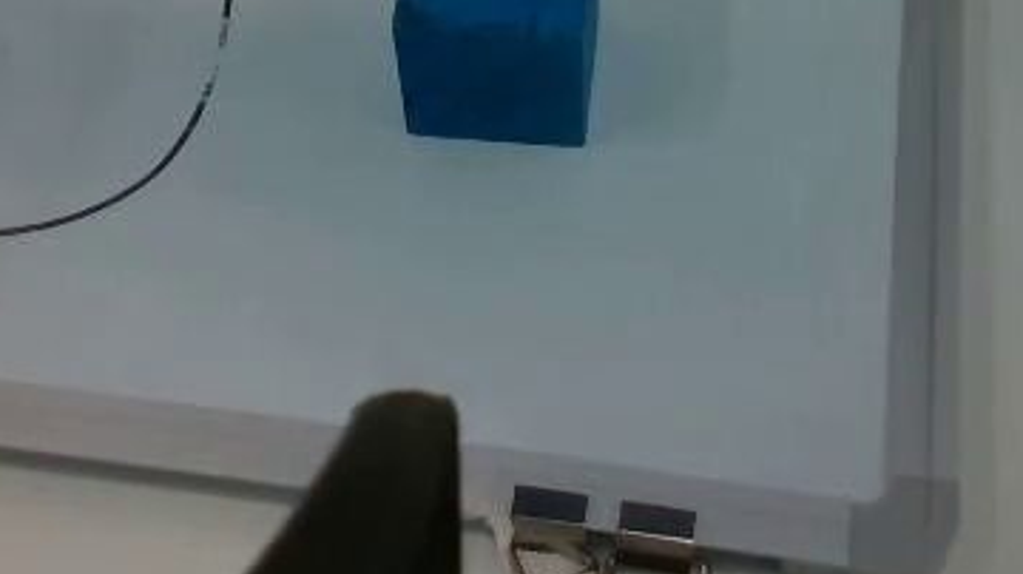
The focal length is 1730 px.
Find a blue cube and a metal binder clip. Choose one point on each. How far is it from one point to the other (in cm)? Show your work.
Blue cube: pixel (495, 12), depth: about 43.0 cm
Metal binder clip: pixel (552, 515), depth: about 39.4 cm
Difference in the image plane: about 11.6 cm
Depth difference = 43.0 - 39.4 = 3.6 cm
Distance = sqrt(difference in the image plane^2 + depth difference^2) = sqrt(11.6^2 + 3.6^2) = 12.1 cm
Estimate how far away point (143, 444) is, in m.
0.42
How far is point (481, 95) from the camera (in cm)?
44.9
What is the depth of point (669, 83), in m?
0.48
